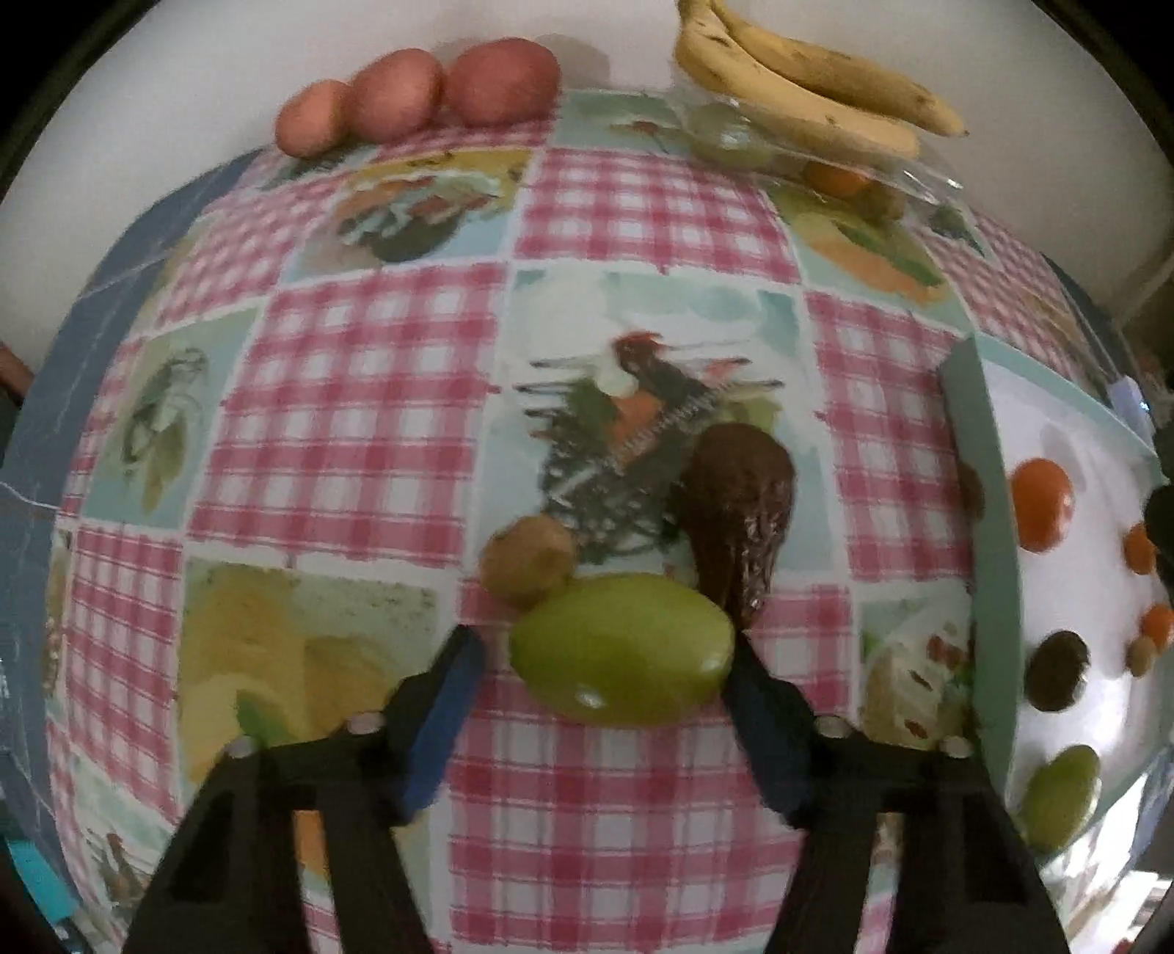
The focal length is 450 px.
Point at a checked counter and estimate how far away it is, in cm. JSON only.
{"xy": [382, 412], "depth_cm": 14.2}
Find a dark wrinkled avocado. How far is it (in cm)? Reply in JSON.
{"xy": [738, 522], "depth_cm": 10.7}
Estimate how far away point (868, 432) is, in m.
0.15
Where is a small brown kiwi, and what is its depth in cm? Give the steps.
Pixel: (527, 562)
Edges: (484, 590), (570, 532)
Span in pixels = sqrt((570 - 484)**2 + (590 - 532)**2) = 104 px
Physical span ~ 2.7 cm
Depth = focal length * physical span / span in pixels = 450 * 2.7 / 104 = 11.7 cm
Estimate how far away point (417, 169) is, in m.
0.19
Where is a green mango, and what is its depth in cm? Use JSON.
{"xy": [622, 650], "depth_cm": 9.2}
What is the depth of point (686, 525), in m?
0.12
